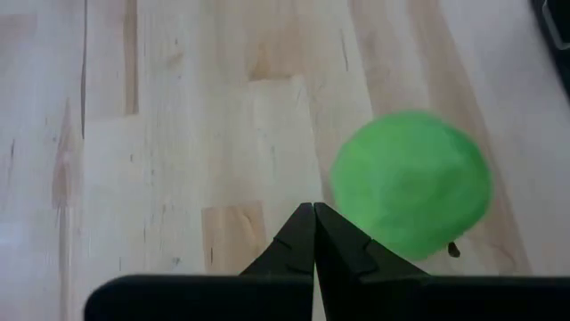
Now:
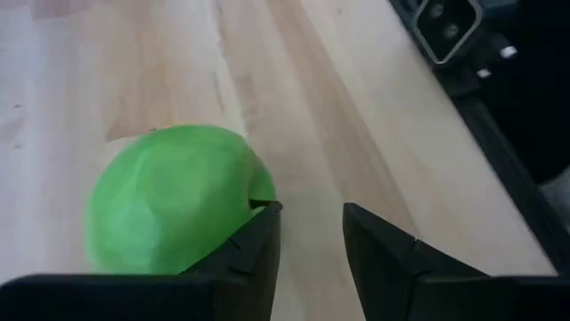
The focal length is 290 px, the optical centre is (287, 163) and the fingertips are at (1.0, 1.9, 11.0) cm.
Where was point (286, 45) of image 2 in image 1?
[409, 12]
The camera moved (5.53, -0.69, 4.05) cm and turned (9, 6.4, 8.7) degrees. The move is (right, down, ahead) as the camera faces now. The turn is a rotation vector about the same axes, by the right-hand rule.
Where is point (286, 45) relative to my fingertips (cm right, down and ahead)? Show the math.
Same point in image 1: (409, 12)
Lens distortion: small
Corrected for the turn = (409, 12) rotated by (-9, -6.4, -8.7) degrees = (348, 57)
Parallax in x = 348 − 286 = 62 px
Pixels from centre = 348 − 287 = 61 px
Depth = (focal length × move right − pixels from centre × move ahead) ÷ parallax = (290 × 5.53 − 61 × 4.05) ÷ 62 = (1603.7 − 247.05) ÷ 62 = 1356.65 ÷ 62 = 21.9 cm
Right of the camera = (x − centre x) × depth ÷ focal length = (286 − 287) × 21.9 ÷ 290 = -0.1 cm
Down from the camera = (y − centre y) × depth ÷ focal length = (45 − 163) × 21.9 ÷ 290 = -8.9 cm
Offset = (right, down, depth) − fingertips = (-0.1, -8.9, 21.9) − (1.0, 1.9, 11.0) = (-1.1, -10.8, 10.9) cm
Between the fingers? no
